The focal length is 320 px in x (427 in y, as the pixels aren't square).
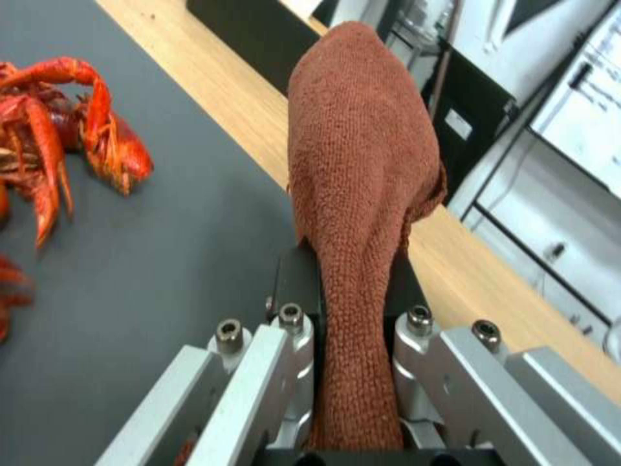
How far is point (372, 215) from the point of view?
0.366 feet

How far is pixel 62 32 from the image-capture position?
0.996ft

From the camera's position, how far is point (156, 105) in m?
0.306

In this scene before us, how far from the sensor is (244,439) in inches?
2.23

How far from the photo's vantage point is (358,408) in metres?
0.088

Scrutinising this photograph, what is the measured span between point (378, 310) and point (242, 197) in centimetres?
21.0

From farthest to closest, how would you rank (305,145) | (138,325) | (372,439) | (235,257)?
1. (235,257)
2. (138,325)
3. (305,145)
4. (372,439)

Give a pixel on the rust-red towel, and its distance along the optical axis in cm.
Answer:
[359,162], 11.6 cm

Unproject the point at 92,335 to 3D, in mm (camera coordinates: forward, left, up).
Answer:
(158, 111, -38)

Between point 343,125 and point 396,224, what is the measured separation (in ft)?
0.114

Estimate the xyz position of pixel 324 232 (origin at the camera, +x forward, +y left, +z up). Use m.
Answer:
(0.109, -0.004, 0.001)

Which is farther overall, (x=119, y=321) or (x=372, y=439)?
(x=119, y=321)

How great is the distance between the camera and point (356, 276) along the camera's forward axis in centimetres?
10.1

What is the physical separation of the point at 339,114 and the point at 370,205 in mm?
32

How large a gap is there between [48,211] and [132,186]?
6.6 cm

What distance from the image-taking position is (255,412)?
0.061 meters

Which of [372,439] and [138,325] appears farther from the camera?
[138,325]

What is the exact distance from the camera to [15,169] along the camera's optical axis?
176mm
